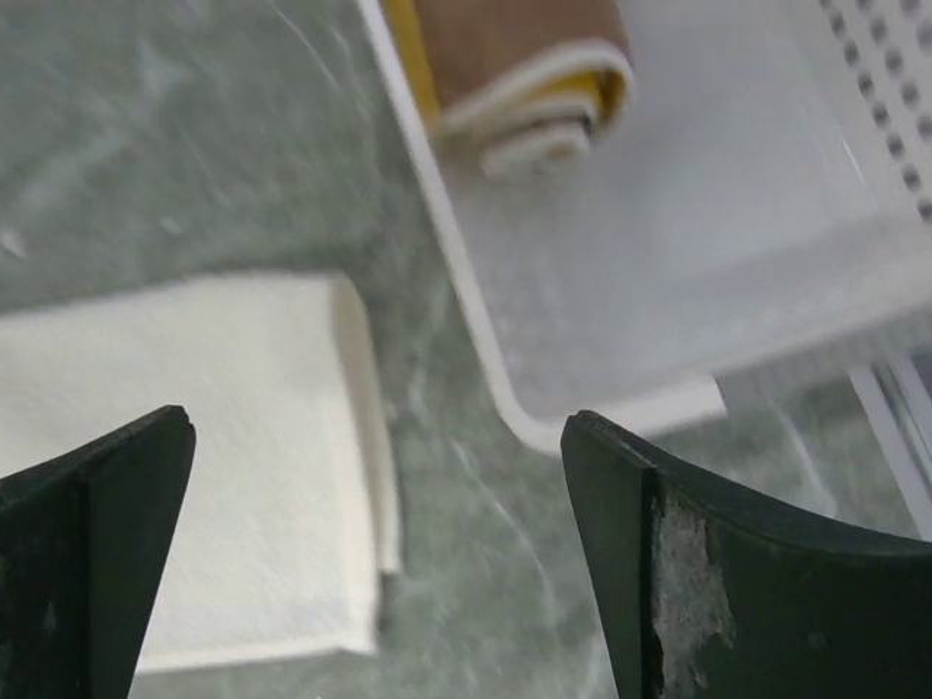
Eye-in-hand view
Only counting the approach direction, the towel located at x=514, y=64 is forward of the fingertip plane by 0.143 m.
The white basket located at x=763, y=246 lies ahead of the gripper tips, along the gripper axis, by 0.131 m.
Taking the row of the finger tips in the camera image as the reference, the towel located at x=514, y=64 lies above it.
